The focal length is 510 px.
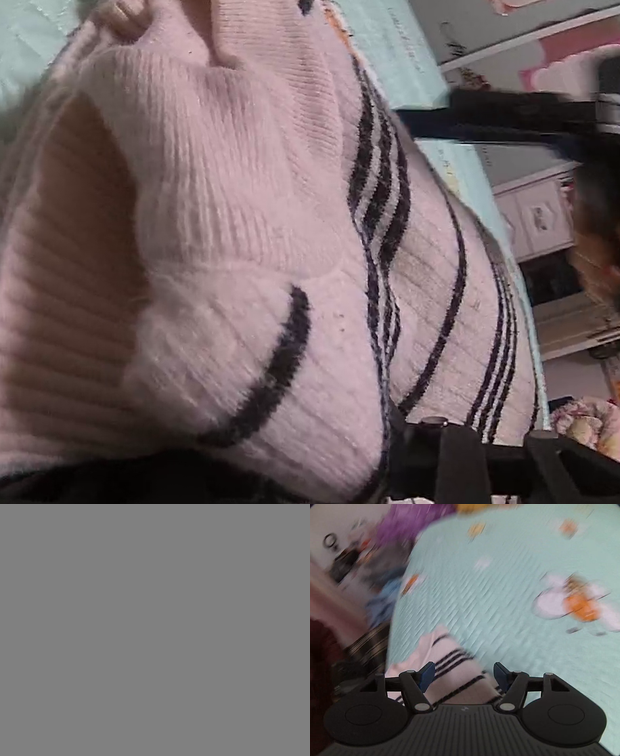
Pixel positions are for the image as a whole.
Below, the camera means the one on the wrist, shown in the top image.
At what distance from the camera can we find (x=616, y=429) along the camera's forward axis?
1.61 m

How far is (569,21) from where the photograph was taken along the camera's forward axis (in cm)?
207.7

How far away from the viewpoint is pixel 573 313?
10.114 ft

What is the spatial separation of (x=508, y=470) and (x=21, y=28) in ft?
0.52

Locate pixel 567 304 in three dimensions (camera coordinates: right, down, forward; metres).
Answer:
(1.890, 0.360, 3.339)

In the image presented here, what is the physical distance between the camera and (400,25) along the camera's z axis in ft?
3.12

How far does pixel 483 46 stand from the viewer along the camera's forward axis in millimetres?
2268

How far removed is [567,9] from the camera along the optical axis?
2061mm

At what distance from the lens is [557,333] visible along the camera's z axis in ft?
9.44

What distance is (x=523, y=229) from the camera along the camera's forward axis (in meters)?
2.57

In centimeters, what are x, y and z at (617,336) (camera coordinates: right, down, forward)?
(179.2, 46.9, 251.5)
